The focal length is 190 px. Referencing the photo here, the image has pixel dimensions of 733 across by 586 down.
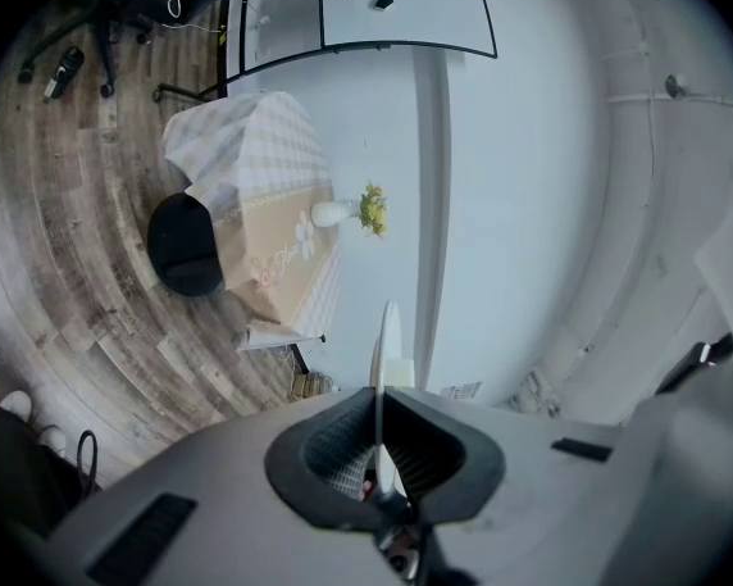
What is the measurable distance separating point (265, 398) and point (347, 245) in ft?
4.648

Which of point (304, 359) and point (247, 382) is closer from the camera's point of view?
point (247, 382)

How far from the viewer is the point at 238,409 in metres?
1.090

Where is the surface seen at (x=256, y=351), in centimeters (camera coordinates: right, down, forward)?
(-88.9, 48.1, 143.0)

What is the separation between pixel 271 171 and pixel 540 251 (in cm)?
156.3

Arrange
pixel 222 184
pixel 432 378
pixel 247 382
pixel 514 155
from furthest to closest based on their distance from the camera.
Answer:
pixel 432 378 → pixel 247 382 → pixel 514 155 → pixel 222 184

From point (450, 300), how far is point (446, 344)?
0.419m

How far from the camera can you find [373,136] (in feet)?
2.700

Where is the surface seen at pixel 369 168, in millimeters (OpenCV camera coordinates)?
(13, -657, 914)

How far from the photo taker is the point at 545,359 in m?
1.484

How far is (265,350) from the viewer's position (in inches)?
61.16

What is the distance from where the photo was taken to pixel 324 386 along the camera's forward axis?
2.189m

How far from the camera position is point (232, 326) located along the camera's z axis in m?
1.184

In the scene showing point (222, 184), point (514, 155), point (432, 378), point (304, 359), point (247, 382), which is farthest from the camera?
point (304, 359)

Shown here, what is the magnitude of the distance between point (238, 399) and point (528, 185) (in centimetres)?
230.4

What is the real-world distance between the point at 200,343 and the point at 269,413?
4.085 feet

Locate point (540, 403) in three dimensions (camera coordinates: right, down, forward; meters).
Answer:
(1.817, 1.185, 1.454)

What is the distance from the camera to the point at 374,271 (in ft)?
4.078

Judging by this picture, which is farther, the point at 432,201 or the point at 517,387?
the point at 517,387

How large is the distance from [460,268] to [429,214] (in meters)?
0.378

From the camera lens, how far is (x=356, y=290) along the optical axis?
1.323m

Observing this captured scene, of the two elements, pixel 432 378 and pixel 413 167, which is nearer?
pixel 413 167

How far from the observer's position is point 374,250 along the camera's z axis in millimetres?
1168
